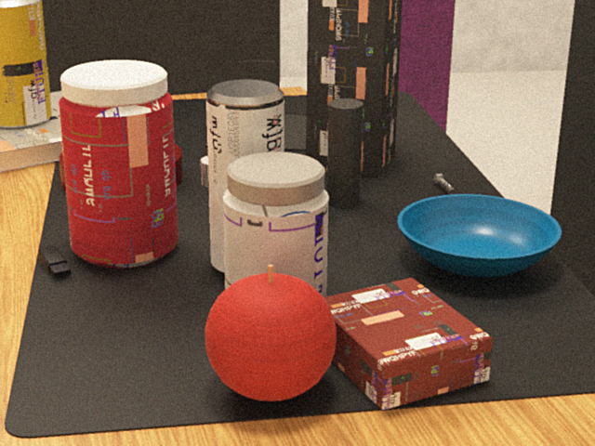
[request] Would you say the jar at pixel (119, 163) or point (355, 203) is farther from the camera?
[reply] point (355, 203)
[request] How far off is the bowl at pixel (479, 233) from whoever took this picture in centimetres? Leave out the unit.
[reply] 78.4
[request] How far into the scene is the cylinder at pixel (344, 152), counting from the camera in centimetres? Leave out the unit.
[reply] 82.5
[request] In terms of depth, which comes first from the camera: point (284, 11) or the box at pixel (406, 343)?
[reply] box at pixel (406, 343)
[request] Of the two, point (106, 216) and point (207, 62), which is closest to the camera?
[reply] point (106, 216)
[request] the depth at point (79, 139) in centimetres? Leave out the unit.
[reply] 69.9
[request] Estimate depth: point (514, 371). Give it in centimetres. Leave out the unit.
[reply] 61.2
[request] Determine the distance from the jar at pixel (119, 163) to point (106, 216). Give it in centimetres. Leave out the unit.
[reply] 4.2
